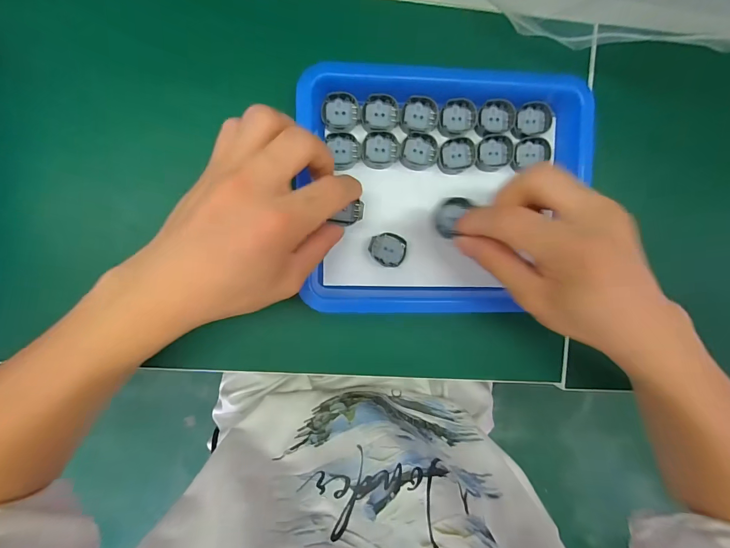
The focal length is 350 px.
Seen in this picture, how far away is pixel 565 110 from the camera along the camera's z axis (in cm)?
27.1

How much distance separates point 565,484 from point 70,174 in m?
1.271

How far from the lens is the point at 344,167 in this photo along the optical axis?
0.263m

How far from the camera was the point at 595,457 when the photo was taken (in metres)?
0.940

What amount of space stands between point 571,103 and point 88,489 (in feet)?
4.047

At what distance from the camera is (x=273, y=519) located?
0.747 feet

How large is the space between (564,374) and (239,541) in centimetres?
26.7

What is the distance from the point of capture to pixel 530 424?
1.066 meters

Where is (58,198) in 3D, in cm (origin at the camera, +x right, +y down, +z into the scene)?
(-32.1, -7.9, 36.9)

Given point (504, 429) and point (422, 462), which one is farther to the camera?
point (504, 429)

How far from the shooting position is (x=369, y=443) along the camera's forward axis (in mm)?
278

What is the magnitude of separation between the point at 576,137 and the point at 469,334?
0.176 metres

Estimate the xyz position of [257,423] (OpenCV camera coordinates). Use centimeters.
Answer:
(-9.7, 13.5, 31.7)

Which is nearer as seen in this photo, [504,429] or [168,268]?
[168,268]

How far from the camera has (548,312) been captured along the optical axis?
202 millimetres

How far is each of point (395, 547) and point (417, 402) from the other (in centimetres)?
14.7

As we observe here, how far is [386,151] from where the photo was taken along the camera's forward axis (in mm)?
265

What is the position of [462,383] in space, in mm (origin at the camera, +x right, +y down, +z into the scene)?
(108, 122, 391)

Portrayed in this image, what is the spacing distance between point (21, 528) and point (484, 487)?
0.313 metres

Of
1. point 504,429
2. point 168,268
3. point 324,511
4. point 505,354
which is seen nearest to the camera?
point 168,268

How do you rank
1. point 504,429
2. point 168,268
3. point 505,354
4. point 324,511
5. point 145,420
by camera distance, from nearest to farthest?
point 168,268, point 324,511, point 505,354, point 145,420, point 504,429

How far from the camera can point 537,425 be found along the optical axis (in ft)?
3.465

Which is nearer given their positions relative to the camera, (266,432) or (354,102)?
(354,102)
